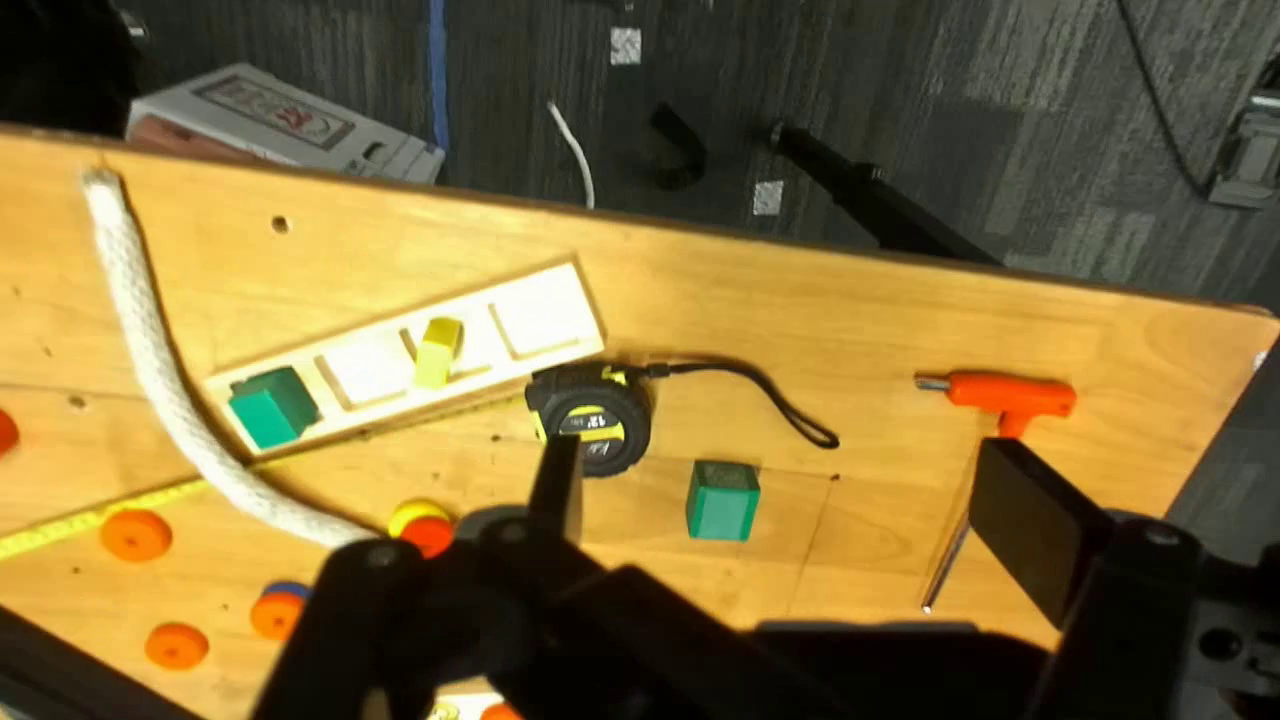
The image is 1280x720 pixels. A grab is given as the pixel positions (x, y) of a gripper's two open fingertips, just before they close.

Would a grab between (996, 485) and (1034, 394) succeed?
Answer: No

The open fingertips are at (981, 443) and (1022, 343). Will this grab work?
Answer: Yes

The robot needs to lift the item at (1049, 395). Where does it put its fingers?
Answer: [[978, 416], [1002, 356]]

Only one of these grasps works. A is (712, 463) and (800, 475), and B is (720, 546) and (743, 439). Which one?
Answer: B

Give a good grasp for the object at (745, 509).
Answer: [[672, 489], [765, 497]]

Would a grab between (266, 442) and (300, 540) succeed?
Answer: Yes

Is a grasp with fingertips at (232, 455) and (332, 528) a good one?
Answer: No

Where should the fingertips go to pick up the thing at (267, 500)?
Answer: [[147, 415], [219, 387]]

